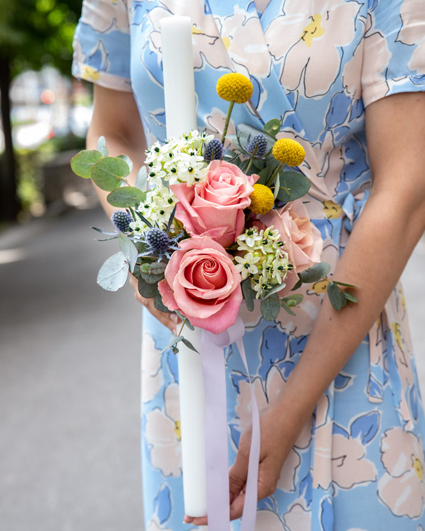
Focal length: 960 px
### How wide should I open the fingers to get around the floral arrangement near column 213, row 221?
26.3 cm

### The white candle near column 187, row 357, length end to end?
45.1 cm

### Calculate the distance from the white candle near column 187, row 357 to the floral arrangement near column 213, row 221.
13.9 cm

